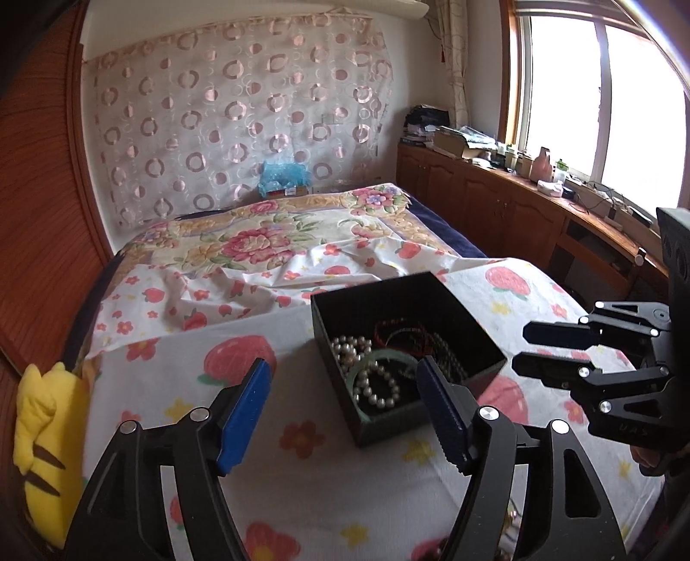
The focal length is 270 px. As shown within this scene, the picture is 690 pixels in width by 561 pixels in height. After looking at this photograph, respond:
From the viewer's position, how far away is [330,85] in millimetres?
1505

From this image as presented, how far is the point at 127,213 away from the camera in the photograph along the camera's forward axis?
1.455 m

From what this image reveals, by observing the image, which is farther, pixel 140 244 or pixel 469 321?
pixel 140 244

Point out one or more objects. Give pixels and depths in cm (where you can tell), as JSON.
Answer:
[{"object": "red bead bracelet", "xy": [394, 336]}, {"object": "yellow plush toy", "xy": [39, 436]}, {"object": "black open jewelry box", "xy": [487, 348], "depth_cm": 19.8}, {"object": "pearl string", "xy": [375, 380]}]

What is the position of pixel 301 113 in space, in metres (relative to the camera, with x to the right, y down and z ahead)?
(-0.315, -1.316, 1.605)

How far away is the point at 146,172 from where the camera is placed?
1373mm

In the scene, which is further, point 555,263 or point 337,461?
point 555,263

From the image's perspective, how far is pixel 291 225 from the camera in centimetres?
110.6

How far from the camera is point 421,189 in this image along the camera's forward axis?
1.917m

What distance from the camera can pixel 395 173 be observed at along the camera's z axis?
2161mm

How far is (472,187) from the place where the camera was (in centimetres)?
143.7

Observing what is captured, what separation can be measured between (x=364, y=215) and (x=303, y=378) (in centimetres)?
107.7

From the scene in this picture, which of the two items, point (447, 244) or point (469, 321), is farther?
point (447, 244)

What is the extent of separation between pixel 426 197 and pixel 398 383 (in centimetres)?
195.2

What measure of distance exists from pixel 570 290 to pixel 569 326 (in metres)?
1.671

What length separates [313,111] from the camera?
1.617 metres

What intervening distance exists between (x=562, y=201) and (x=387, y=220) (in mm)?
976

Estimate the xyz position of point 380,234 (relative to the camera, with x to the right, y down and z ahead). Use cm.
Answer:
(14.5, -23.6, 105.0)
